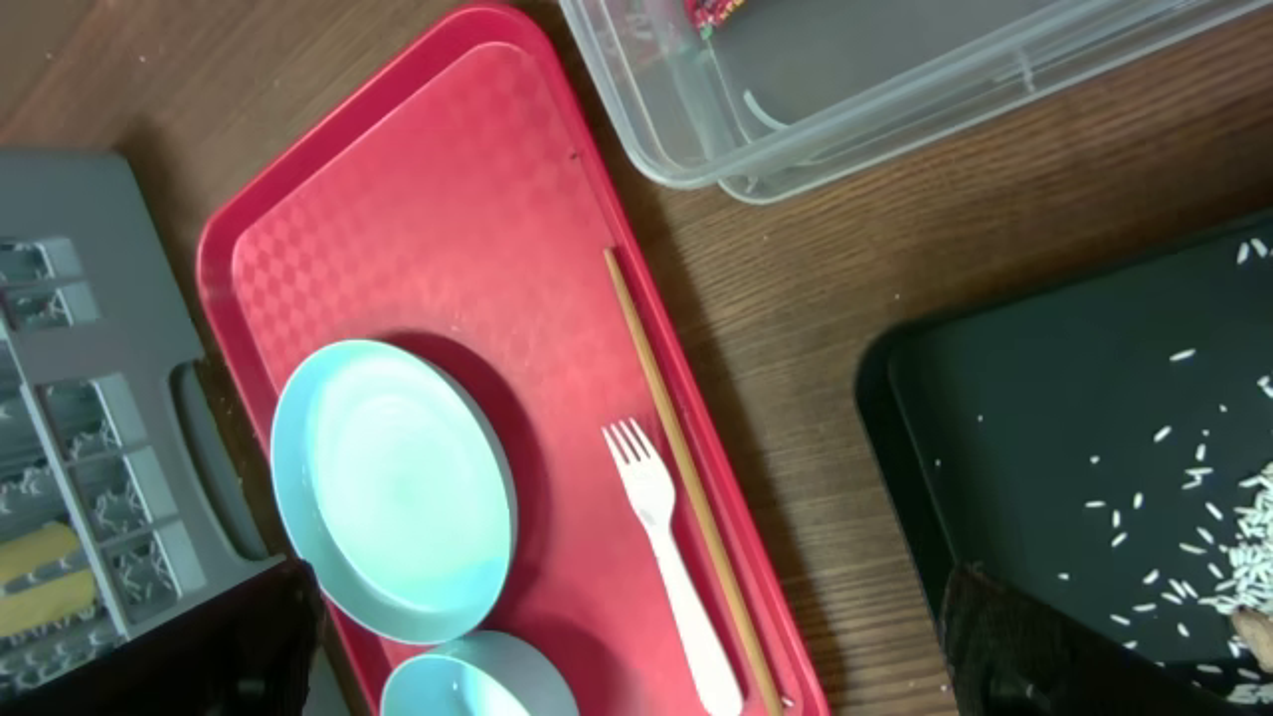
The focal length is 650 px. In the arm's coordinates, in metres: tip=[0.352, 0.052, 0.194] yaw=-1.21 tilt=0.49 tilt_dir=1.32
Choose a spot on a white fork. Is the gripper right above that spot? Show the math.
White fork: pixel (643, 470)
Going straight down, the gripper lands at: (822, 369)
Gap right in the image ≈ -0.082 m
Gap up in the image ≈ -0.055 m
Image right, in the arm's axes = (cos(yaw), sin(yaw)) = (cos(-1.21), sin(-1.21)) = (0.353, -0.936)
Image up, in the arm's axes = (-sin(yaw), cos(yaw)) = (0.936, 0.353)
Move = gap right × image right + gap up × image up = -0.082 × (0.353, -0.936) + (-0.055) × (0.936, 0.353) = (-0.080, 0.057) m
Target = tip + move = (0.352, 0.052) + (-0.080, 0.057) = (0.272, 0.109) m
Distance to move = √((-0.080)² + 0.057²) = 0.098 m
Lined up (within 0.02 m)? 0.098 ≥ 0.02, so no
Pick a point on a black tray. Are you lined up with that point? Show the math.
Black tray: pixel (1031, 384)
Going straight down, the gripper lands at: (822, 369)
Gap right in the image ≈ 0.078 m
Gap up in the image ≈ 0.000 m
Image right, in the arm's axes = (cos(yaw), sin(yaw)) = (cos(-1.21), sin(-1.21)) = (0.353, -0.936)
Image up, in the arm's axes = (-sin(yaw), cos(yaw)) = (0.936, 0.353)
Move = gap right × image right + gap up × image up = 0.078 × (0.353, -0.936) + 0.000 × (0.936, 0.353) = (0.028, -0.073) m
Target = tip + move = (0.352, 0.052) + (0.028, -0.073) = (0.380, -0.021) m
Distance to move = √(0.028² + (-0.073)²) = 0.078 m
Lined up (within 0.02 m)? 0.078 ≥ 0.02, so no
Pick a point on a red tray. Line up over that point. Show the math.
Red tray: pixel (418, 235)
Going straight down, the gripper lands at: (822, 369)
Gap right in the image ≈ -0.219 m
Gap up in the image ≈ 0.060 m
Image right, in the arm's axes = (cos(yaw), sin(yaw)) = (cos(-1.21), sin(-1.21)) = (0.353, -0.936)
Image up, in the arm's axes = (-sin(yaw), cos(yaw)) = (0.936, 0.353)
Move = gap right × image right + gap up × image up = -0.219 × (0.353, -0.936) + 0.060 × (0.936, 0.353) = (-0.021, 0.226) m
Target = tip + move = (0.352, 0.052) + (-0.021, 0.226) = (0.331, 0.278) m
Distance to move = √((-0.021)² + 0.226²) = 0.227 m
Already lined up (within 0.02 m)? 0.227 ≥ 0.02, so no
